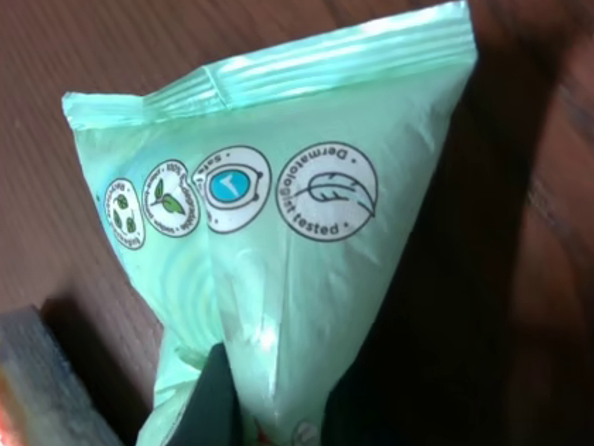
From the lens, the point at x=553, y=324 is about 3.5 in away.
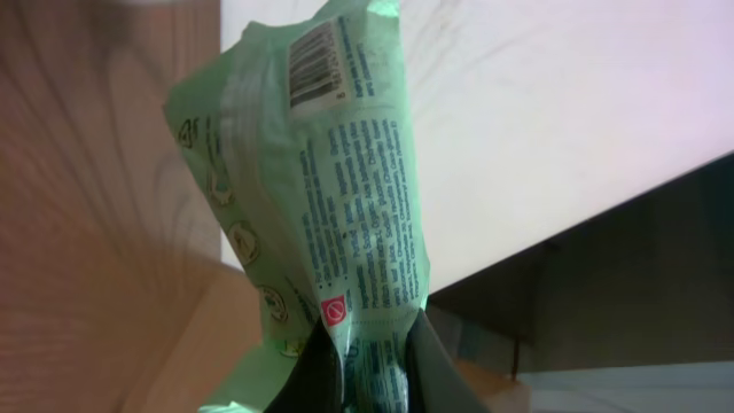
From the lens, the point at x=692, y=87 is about 8.6 in away.
